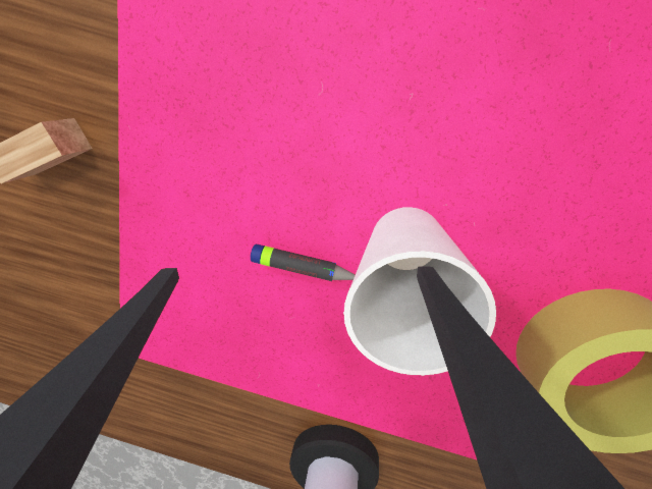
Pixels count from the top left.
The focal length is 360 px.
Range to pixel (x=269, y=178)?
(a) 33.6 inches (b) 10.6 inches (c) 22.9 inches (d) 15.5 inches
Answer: (b) 10.6 inches
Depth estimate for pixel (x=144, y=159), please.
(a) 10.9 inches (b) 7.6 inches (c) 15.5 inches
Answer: (a) 10.9 inches
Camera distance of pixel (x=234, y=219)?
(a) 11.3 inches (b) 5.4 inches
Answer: (a) 11.3 inches
